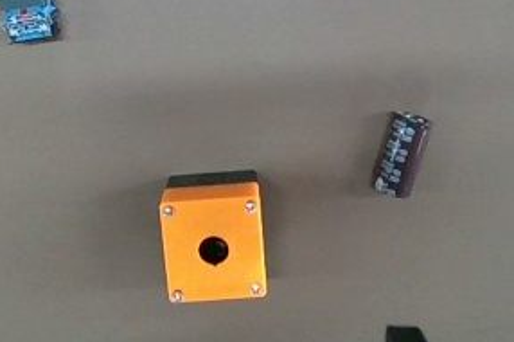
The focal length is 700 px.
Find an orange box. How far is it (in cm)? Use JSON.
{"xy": [211, 211], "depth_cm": 49.8}
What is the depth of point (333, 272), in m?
0.57
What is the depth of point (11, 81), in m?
0.54
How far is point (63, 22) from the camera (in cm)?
53.3
